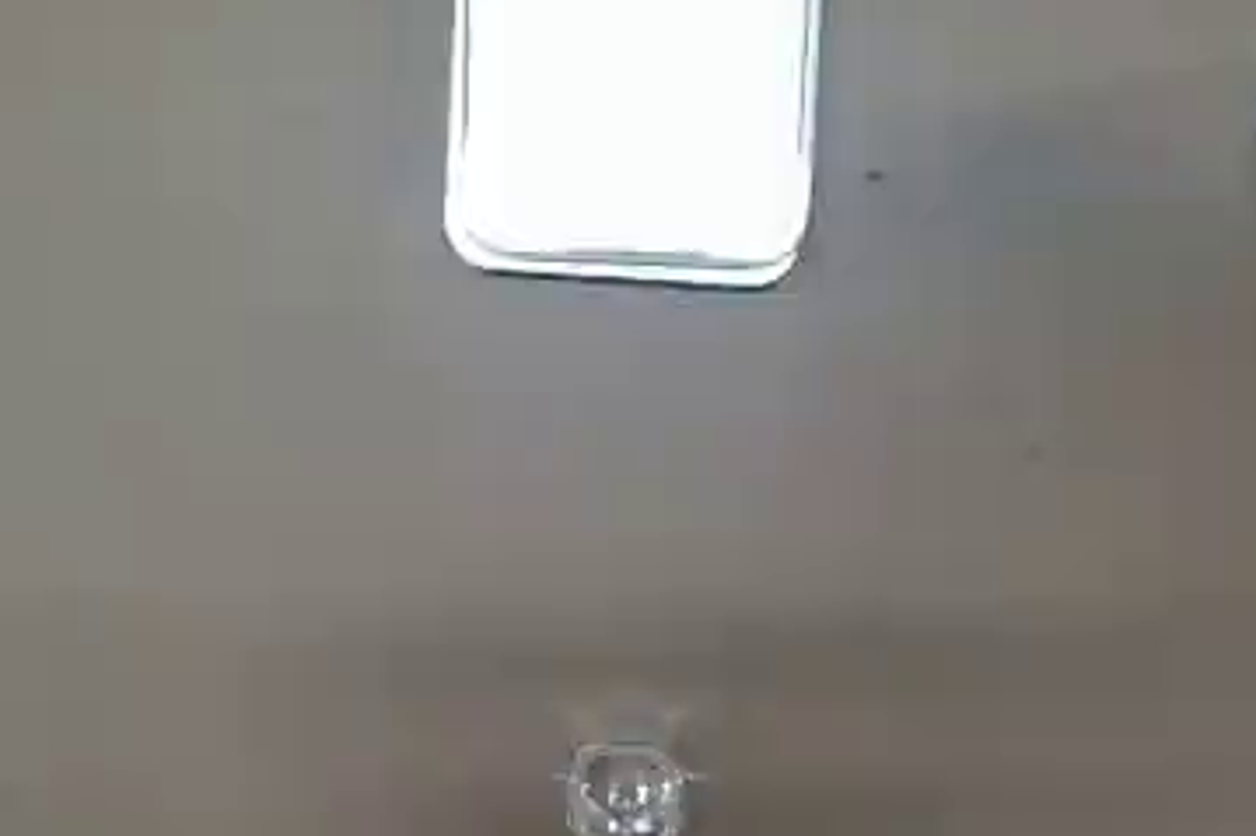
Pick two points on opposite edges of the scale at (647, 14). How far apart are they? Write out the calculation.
True size ≈ 14.5 cm
Endpoints: (461, 6), (821, 23)
Apparent size = √((821 − 461)² + (23 − 6)²) = 360 px
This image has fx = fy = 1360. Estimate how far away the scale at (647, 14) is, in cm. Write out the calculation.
Distance = focal length × true size ÷ apparent size = 1360 × 14.5 ÷ 360 = 54.8 cm
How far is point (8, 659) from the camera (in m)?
0.615
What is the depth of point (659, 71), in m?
0.545
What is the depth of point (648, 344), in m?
0.588
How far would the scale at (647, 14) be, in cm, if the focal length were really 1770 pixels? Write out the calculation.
Distance = focal length × true size ÷ apparent size = 1770 × 14.5 ÷ 360 = 71.3 cm
